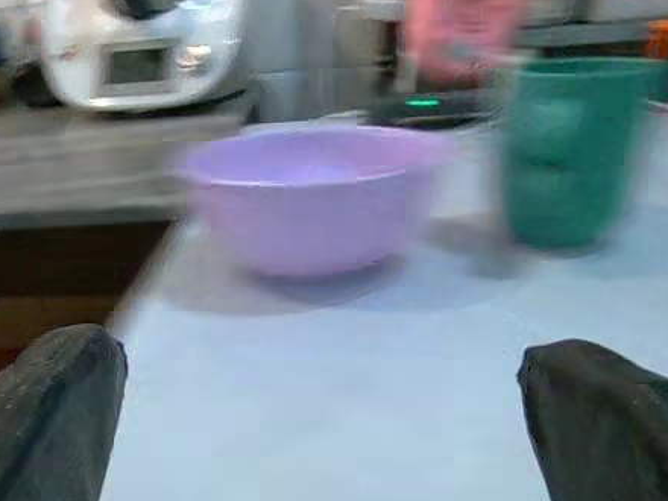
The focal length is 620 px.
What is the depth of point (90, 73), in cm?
85.5
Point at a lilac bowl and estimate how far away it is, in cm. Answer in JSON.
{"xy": [308, 201], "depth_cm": 27.7}
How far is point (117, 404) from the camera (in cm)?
10.0
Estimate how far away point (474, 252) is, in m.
0.353
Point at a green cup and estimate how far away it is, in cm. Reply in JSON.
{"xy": [574, 144], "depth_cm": 30.1}
